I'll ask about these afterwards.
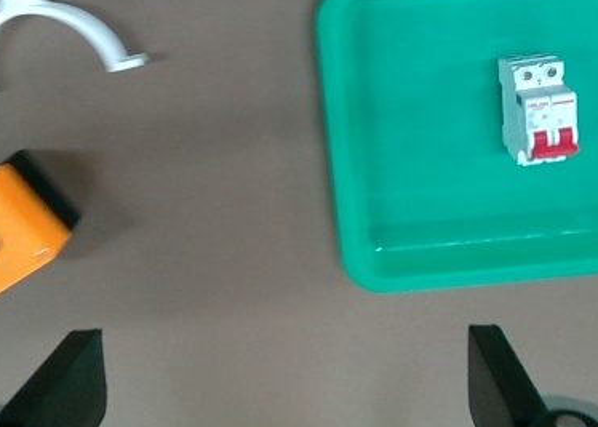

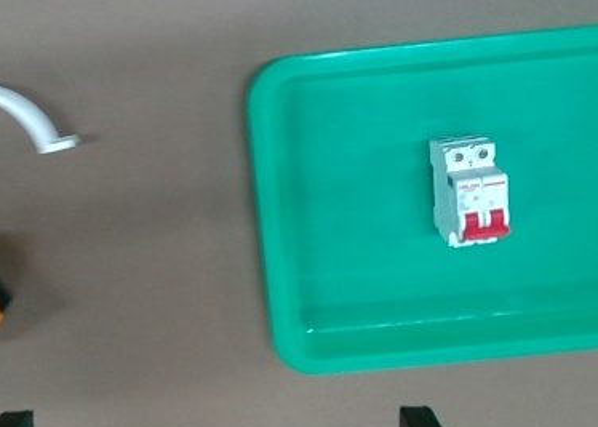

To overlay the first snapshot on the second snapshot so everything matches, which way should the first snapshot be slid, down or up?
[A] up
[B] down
[B]

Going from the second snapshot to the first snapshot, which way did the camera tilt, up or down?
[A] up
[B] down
[B]

